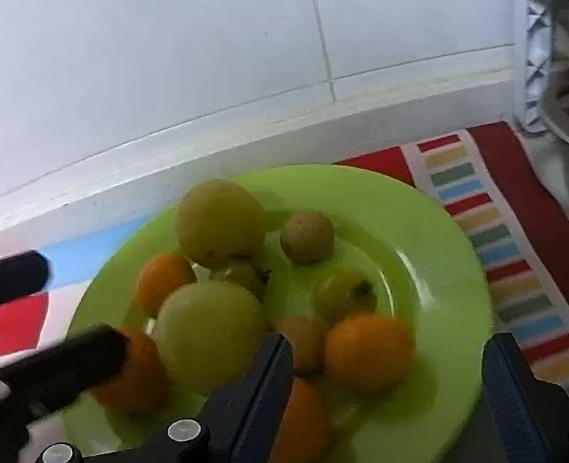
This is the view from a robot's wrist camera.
Input: So how far away from us is the spot at x=221, y=148 in this picture? Roughly is fine.
Output: 29 cm
Input: Tell me the distance from the viewpoint to the spot at x=140, y=430. Roughly is fine.
Output: 19 cm
Input: From where the camera is, is the spot at x=160, y=240 the more distant one compared to the spot at x=246, y=230? Reply YES or NO.
Output: YES
